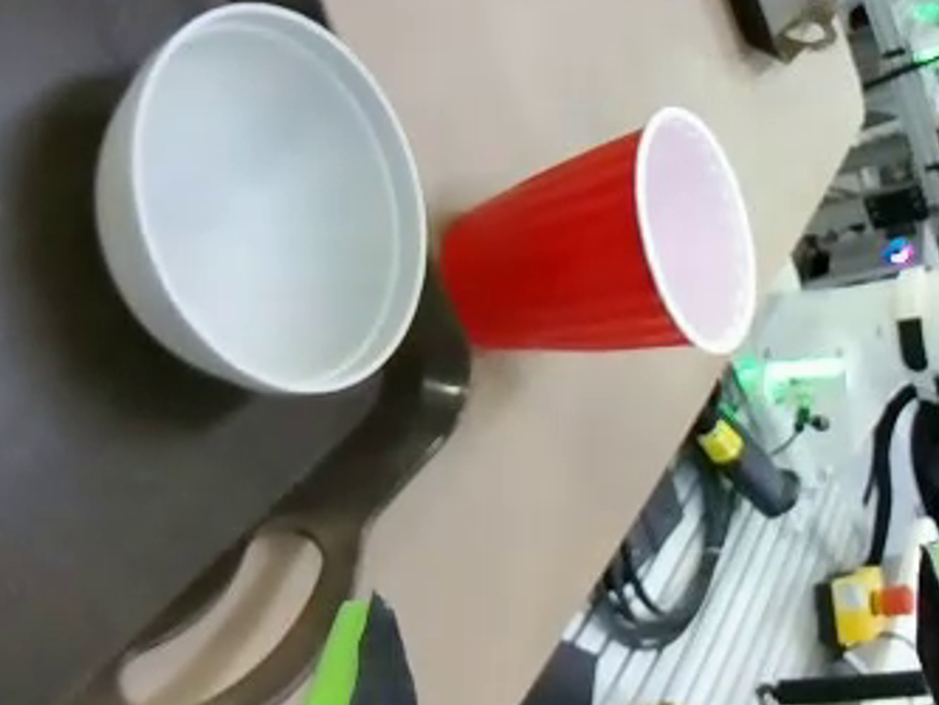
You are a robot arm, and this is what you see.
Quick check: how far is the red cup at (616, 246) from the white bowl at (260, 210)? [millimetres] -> 123 mm
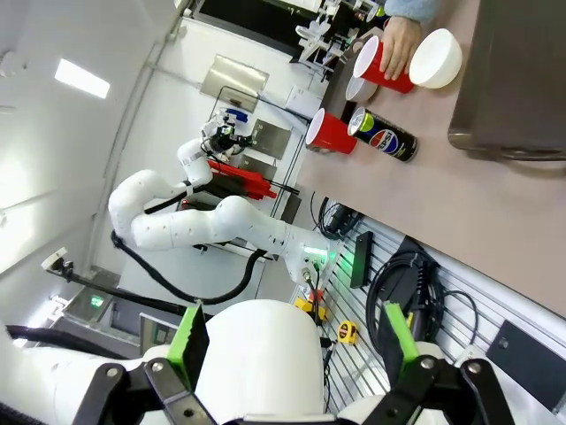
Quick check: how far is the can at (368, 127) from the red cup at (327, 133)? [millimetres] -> 292 mm
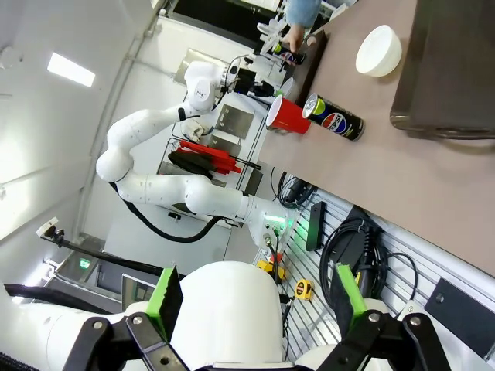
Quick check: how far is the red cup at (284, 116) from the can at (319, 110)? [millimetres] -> 291 mm
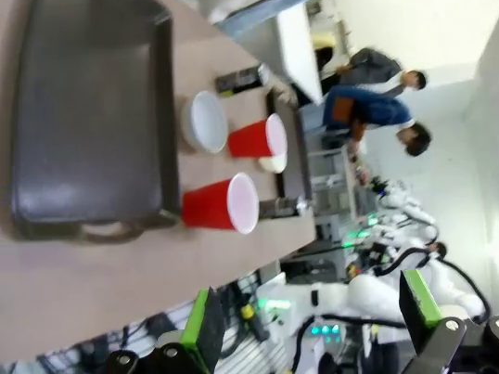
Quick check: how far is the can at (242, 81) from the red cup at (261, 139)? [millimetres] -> 132 mm
